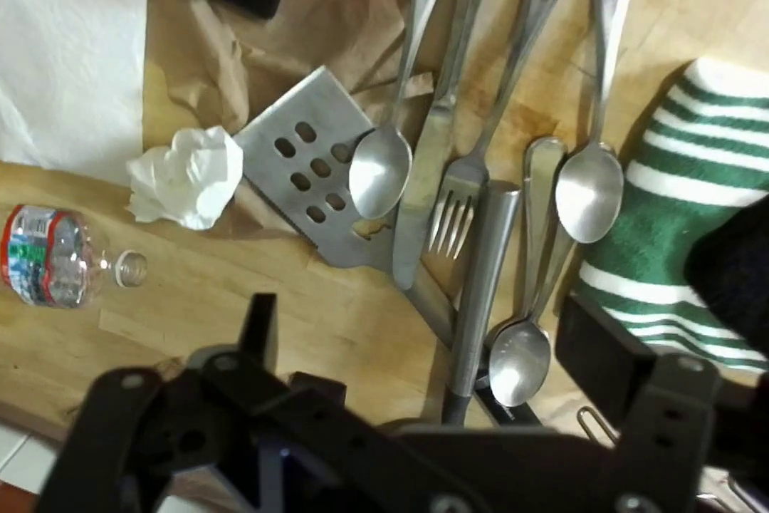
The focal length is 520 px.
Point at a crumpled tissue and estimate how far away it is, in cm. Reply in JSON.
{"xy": [189, 179], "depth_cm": 32.3}
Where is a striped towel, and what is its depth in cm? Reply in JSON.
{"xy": [676, 199], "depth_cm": 29.1}
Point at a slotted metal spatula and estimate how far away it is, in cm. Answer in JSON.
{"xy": [317, 188], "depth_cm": 34.4}
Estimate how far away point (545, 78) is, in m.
0.294
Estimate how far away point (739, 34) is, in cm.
26.4
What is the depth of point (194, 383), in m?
0.115
